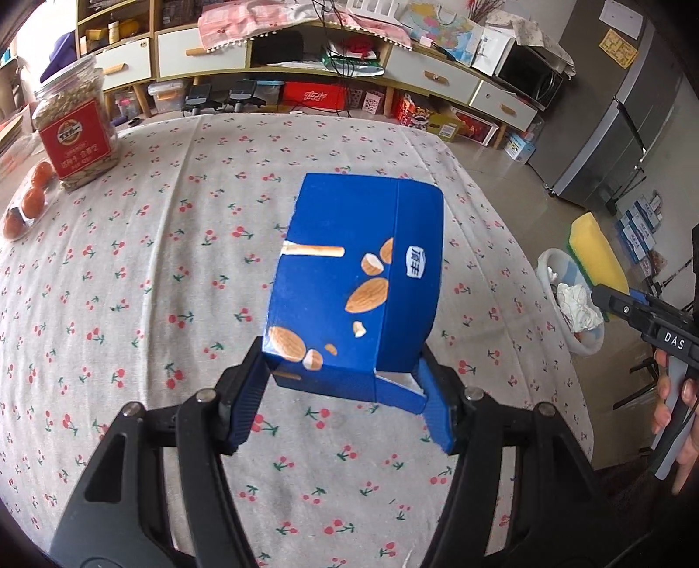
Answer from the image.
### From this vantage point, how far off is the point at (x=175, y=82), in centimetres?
The point at (x=175, y=82) sits about 72.1 centimetres away.

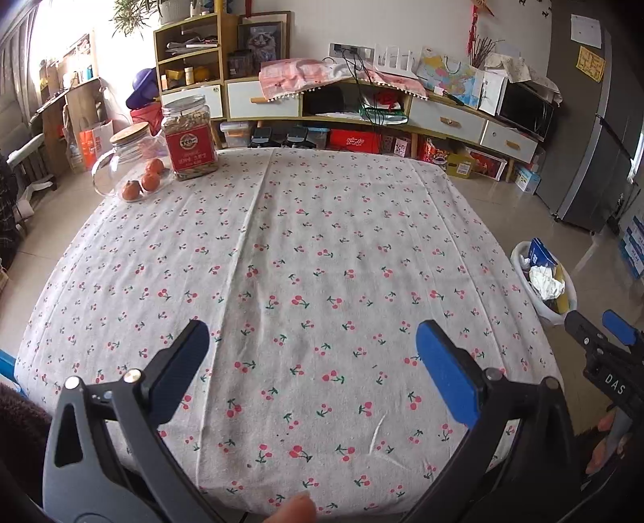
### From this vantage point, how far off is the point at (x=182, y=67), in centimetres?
The point at (x=182, y=67) sits about 99.0 centimetres away.

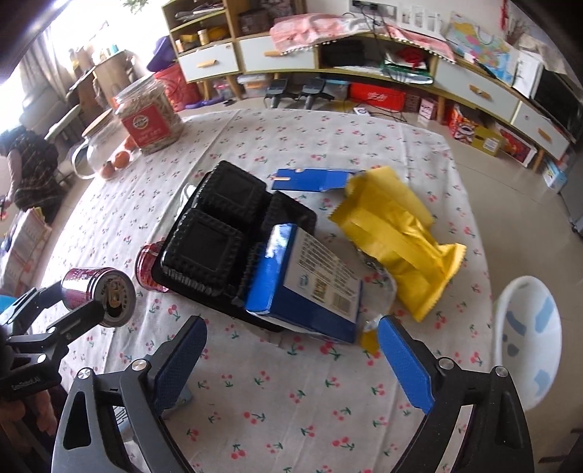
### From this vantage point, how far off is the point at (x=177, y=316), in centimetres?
The point at (x=177, y=316) sits about 20.2 centimetres away.

